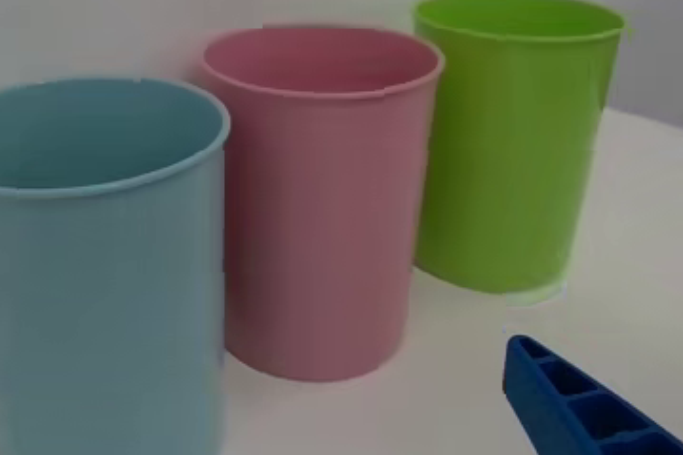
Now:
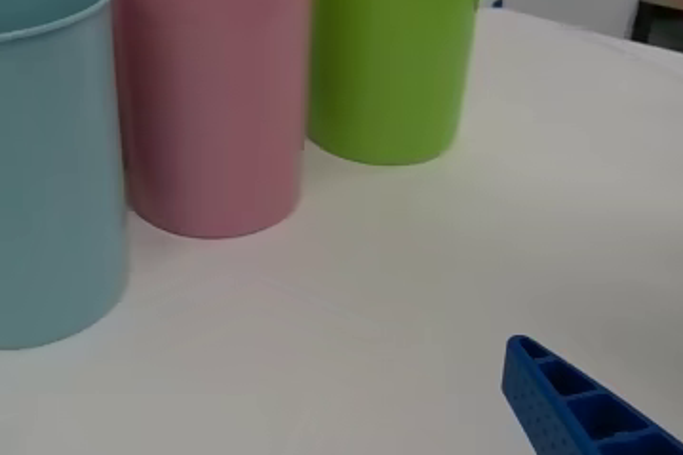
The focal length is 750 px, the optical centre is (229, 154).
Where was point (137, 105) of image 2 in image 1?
[233, 233]
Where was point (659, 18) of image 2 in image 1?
out of view
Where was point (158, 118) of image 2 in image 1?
[257, 250]
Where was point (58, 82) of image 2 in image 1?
[167, 233]
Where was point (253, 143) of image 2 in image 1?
[363, 279]
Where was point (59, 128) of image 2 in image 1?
[165, 282]
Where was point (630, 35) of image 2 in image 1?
out of view
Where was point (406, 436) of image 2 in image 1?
out of view
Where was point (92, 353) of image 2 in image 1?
out of view
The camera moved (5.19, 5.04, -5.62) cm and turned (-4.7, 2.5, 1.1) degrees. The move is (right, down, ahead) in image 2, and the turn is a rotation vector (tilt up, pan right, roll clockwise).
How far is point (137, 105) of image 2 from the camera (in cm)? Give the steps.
Match in image 1: (233, 233)
Lens distortion: small
Without the rotation = (233, 233) rotated by (4.7, -2.5, -1.1) degrees = (201, 171)
Shift in y = 171 - 105 = 66 px
Pixels from centre = 171 - 154 = 17 px
Depth = (focal length × move down - pixels from centre × move ahead) / shift = (750 × 5.04 - 17 × (-5.62)) / 66 = (3780 - (-95.54)) / 66 = 3875.54 / 66 = 58.7 cm
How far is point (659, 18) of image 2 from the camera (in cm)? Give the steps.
Match in image 1: out of view, so can't triangulate
Estimated depth ≈ 156.3 cm
